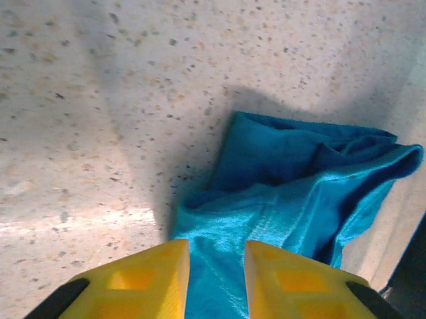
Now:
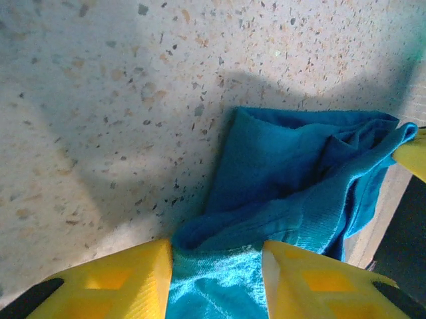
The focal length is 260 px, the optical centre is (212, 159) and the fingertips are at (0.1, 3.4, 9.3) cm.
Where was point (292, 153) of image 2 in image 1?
[281, 151]
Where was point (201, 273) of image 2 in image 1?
[198, 228]
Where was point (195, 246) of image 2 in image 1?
[195, 207]
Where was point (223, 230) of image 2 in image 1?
[217, 199]
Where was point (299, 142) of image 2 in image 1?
[287, 142]
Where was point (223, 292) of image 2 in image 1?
[218, 256]
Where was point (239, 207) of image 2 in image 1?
[235, 189]
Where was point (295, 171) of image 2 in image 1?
[287, 167]
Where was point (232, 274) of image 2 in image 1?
[223, 236]
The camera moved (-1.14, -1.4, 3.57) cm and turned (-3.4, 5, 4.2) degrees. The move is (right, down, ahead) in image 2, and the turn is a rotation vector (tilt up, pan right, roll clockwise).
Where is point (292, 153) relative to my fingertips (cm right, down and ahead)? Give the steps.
Match in image 1: (281, 151)
Lens distortion: small
Corrected for the turn = (281, 151) rotated by (3.4, -5, -4.2) degrees = (256, 132)
Disparity in x = 256 − 292 = -36 px
Pixels from centre = 256 − 212 = 44 px
Depth = (focal length × move right − pixels from centre × move ahead) / disparity = (260 × (-1.14) − 44 × 3.57) / (-36) = (-296.4 − 157.08) / (-36) = -453.48 / (-36) = 12.6 cm
Right of the camera = (x − centre x) × depth / focal length = (292 − 212) × 12.6 / 260 = 3.9 cm
Down from the camera = (y − centre y) × depth / focal length = (153 − 159) × 12.6 / 260 = -0.3 cm
Offset = (right, down, depth) − fingertips = (3.9, -0.3, 12.6) − (0.1, 3.4, 9.3) = (3.8, -3.7, 3.3) cm
Between the fingers? no
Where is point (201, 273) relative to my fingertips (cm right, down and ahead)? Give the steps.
Match in image 1: (198, 228)
Lens distortion: small
Corrected for the turn = (198, 228) rotated by (3.4, -5, -4.2) degrees = (180, 214)
Disparity in y = 214 − 273 = -59 px
Pixels from centre = 214 − 159 = 55 px
Depth = (focal length × move down − pixels from centre × move ahead) / disparity = (260 × (-1.4) − 55 × 3.57) / (-59) = (-364 − 196.35) / (-59) = -560.35 / (-59) = 9.5 cm
Right of the camera = (x − centre x) × depth / focal length = (201 − 212) × 9.5 / 260 = -0.4 cm
Down from the camera = (y − centre y) × depth / focal length = (273 − 159) × 9.5 / 260 = 4.2 cm
Offset = (right, down, depth) − fingertips = (-0.4, 4.2, 9.5) − (0.1, 3.4, 9.3) = (-0.5, 0.8, 0.2) cm
Between the fingers? yes
